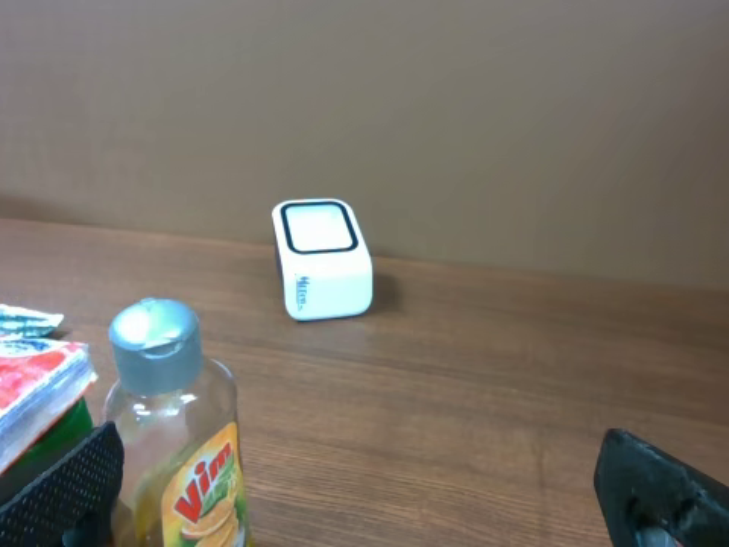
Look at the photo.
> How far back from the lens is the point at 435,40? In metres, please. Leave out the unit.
0.523
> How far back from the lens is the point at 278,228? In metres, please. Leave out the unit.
0.511
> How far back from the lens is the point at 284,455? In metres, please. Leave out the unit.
0.337
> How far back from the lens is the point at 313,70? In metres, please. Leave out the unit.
0.559
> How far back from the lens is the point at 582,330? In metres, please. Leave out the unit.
0.498
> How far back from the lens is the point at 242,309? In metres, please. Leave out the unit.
0.512
